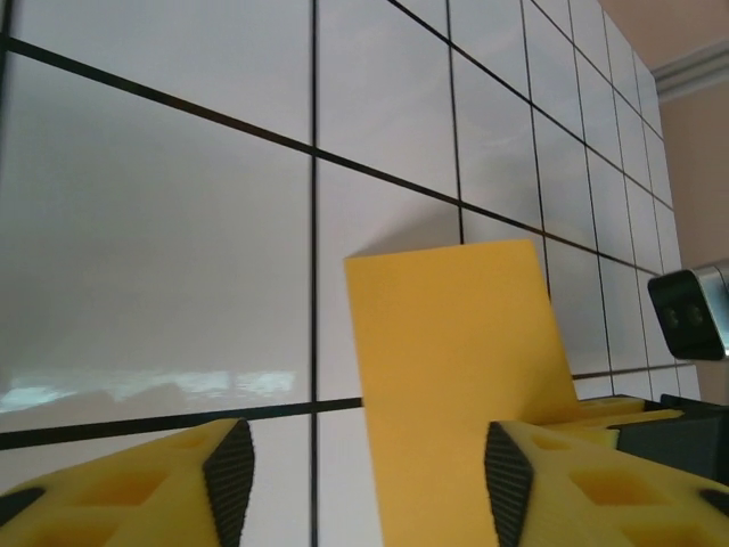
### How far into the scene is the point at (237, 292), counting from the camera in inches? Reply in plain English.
Its depth is about 5.9 in.

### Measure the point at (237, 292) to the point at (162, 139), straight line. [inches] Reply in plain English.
2.1 in or so.

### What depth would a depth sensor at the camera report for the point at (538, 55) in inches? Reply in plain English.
Roughly 14.0 in from the viewpoint.

